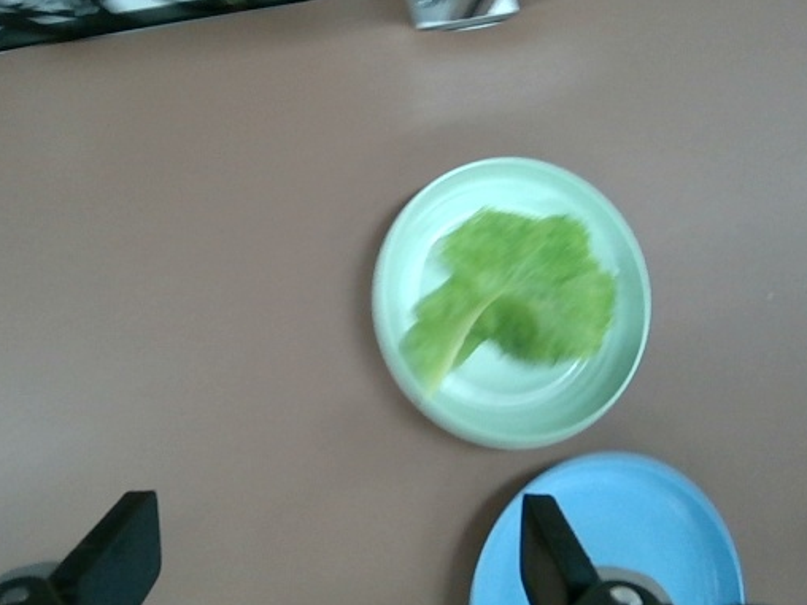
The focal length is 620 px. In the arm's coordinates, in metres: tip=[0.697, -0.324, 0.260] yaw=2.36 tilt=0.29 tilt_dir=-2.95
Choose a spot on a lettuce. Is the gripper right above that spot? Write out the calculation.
Lettuce: at (517, 289)
Going straight down, the gripper lands at: (302, 445)
Error right in the image ≈ 0.147 m
Error up in the image ≈ 0.103 m
Image right, in the arm's axes = (cos(yaw), sin(yaw)) = (cos(2.36), sin(2.36)) = (-0.710, 0.704)
Image up, in the arm's axes = (-sin(yaw), cos(yaw)) = (-0.704, -0.710)
Move = error right × image right + error up × image up = 0.147 × (-0.710, 0.704) + 0.103 × (-0.704, -0.710) = (-0.177, 0.030) m
New position = tip + move = (0.697, -0.324) + (-0.177, 0.030) = (0.520, -0.294) m
Distance to move = √((-0.177)² + 0.030²) = 0.180 m
Lined up (within 0.02 m)? 0.180 ≥ 0.02, so no
